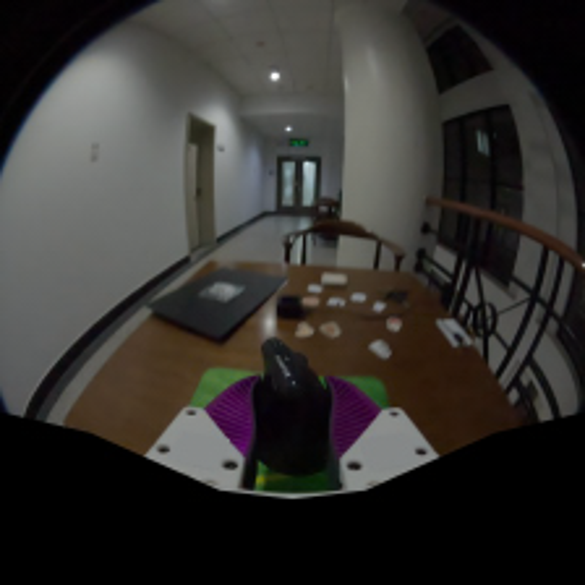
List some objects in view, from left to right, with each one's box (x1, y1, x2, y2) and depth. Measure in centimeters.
black laptop: [149, 269, 287, 342], 46.5 cm
green mat: [191, 368, 389, 494], 28.8 cm
wooden chair: [282, 219, 405, 272], 134.9 cm
small beige object: [295, 321, 313, 340], 41.9 cm
small beige object: [300, 295, 321, 308], 51.8 cm
small beige object: [319, 321, 342, 340], 42.7 cm
small beige object: [321, 272, 347, 287], 61.2 cm
white card: [368, 340, 392, 360], 37.1 cm

